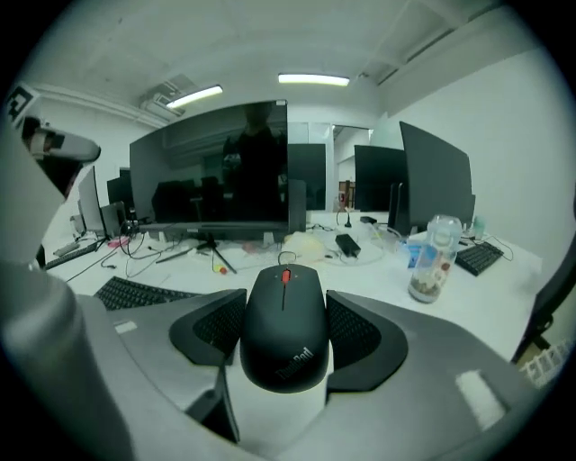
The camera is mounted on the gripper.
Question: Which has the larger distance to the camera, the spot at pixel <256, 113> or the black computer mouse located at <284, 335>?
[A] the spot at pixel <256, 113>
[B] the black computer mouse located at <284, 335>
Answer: [A]

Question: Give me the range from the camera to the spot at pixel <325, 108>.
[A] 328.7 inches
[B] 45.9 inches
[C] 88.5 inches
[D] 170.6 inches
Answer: [C]

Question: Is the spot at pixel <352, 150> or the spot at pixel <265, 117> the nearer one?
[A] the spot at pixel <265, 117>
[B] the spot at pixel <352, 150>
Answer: [A]

